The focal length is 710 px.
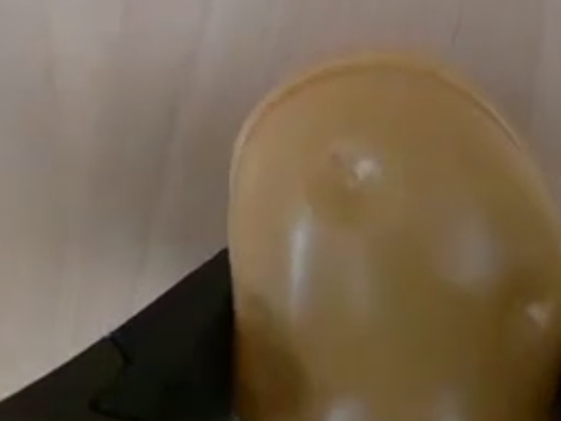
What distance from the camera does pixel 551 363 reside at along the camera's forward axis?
0.080 m

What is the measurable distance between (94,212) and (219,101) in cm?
2.4

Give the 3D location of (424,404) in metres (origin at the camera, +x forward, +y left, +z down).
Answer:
(0.077, -0.016, 0.021)

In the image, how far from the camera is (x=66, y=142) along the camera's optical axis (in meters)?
0.096

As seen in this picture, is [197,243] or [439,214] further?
[197,243]

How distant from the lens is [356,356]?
3.01 inches

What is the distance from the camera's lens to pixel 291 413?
7.9 centimetres

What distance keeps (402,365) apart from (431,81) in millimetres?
32

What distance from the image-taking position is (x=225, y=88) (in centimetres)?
9.1

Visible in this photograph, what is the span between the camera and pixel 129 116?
0.094m

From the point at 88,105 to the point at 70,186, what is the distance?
12mm

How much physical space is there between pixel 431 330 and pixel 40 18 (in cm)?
6.2

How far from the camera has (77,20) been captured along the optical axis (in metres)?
0.090

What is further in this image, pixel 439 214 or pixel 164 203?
pixel 164 203

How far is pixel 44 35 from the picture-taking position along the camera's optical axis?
91 millimetres

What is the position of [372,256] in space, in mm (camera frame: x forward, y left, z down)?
(75, -10, 5)

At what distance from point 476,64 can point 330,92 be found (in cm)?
2.1

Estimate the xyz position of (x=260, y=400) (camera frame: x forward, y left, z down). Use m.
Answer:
(0.082, 0.002, 0.021)

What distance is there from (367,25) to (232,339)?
42 millimetres

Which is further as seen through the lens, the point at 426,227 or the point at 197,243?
the point at 197,243

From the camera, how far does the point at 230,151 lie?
94 millimetres
